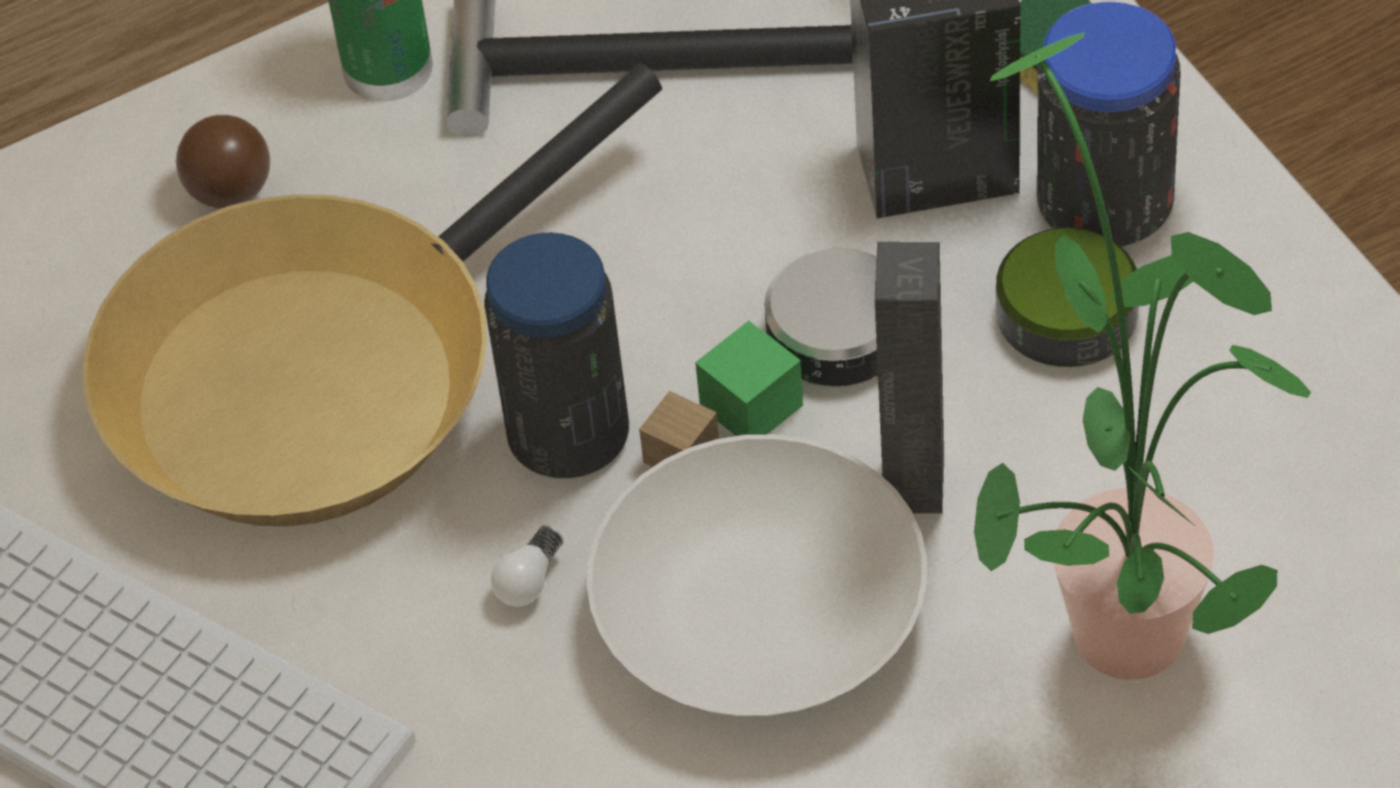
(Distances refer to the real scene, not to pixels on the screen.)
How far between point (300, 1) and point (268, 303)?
1.494 ft

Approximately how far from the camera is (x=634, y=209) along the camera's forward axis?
2.405 m

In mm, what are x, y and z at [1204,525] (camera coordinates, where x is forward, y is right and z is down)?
(2138, 277, 72)

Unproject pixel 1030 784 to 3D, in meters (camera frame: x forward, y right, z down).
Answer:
(2.137, 0.181, 0.214)

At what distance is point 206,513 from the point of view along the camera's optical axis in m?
2.284

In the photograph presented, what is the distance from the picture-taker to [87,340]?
2.311 meters

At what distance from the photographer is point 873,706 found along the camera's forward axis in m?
2.174

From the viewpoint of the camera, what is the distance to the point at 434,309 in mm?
2351

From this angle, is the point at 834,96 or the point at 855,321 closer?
the point at 855,321

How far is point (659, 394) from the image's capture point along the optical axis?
231.7 centimetres

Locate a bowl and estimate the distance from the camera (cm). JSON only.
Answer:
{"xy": [757, 575], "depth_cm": 222.8}

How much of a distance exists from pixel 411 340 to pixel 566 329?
202 mm

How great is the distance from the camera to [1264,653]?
7.150ft

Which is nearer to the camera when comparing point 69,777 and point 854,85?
point 69,777

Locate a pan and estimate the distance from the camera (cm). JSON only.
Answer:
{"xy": [308, 341], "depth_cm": 235.3}

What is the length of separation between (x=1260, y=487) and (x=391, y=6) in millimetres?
613

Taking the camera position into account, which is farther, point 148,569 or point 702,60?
point 702,60

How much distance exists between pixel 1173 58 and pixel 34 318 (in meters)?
0.708

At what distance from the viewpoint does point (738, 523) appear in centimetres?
224.7
